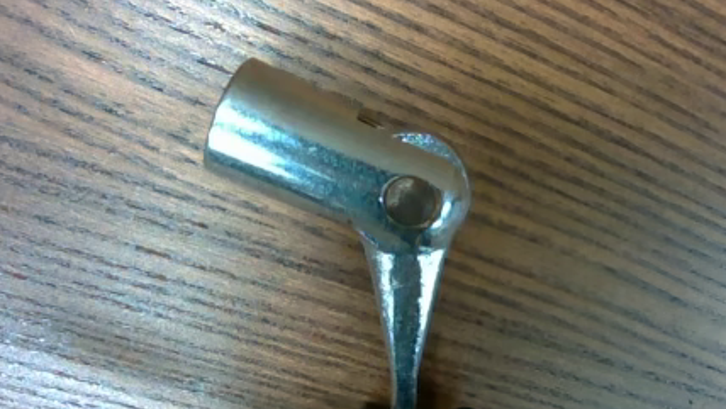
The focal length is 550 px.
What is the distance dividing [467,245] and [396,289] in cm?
1.5

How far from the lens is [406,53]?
83mm

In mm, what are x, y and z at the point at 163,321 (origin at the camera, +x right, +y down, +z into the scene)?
(-32, 19, 93)

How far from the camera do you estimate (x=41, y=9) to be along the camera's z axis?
0.083m

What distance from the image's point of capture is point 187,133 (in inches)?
3.40

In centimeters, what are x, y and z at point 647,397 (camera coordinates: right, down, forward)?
(5.3, 3.6, 9.5)

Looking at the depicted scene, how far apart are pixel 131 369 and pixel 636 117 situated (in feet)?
0.304

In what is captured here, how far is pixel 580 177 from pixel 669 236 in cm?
2.0

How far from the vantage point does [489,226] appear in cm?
8.8

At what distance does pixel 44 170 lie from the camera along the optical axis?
8.8 cm

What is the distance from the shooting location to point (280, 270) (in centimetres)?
9.1

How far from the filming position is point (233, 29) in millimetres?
83

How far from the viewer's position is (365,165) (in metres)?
0.077

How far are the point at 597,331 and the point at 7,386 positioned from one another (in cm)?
10.0

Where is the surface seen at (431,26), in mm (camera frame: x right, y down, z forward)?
(10, -26, 83)

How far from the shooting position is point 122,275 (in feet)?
0.299

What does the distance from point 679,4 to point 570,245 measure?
0.041 m
